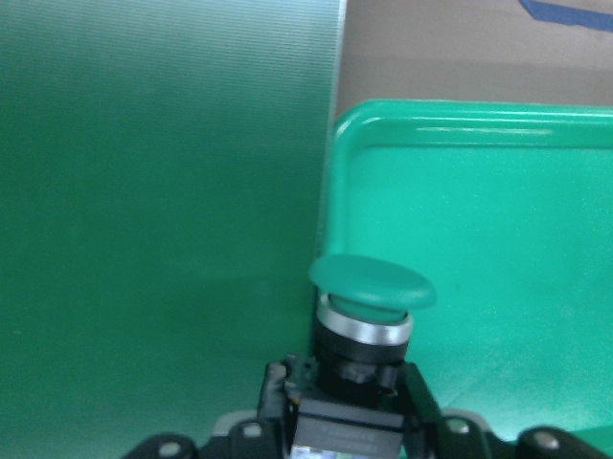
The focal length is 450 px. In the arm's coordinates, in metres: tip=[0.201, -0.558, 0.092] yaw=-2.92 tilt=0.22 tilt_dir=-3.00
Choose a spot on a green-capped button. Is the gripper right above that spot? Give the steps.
Green-capped button: pixel (375, 291)
Where the gripper would land: (341, 389)
Offset right in the picture ≈ 0.011 m
Offset up in the picture ≈ 0.038 m
Picture right, in the arm's axes = (cos(yaw), sin(yaw)) = (cos(-2.92), sin(-2.92)) = (-0.976, -0.220)
Picture up, in the arm's axes = (-sin(yaw), cos(yaw)) = (0.220, -0.976)
Move = offset right · picture right + offset up · picture up = 0.011 · (-0.976, -0.220) + 0.038 · (0.220, -0.976) = (-0.002, -0.040) m
Goal = tip + move = (0.201, -0.558) + (-0.002, -0.040) = (0.199, -0.598) m
Distance to move = √((-0.002)² + (-0.040)²) = 0.040 m
Lined up (within 0.02 m)? 0.040 ≥ 0.02, so no
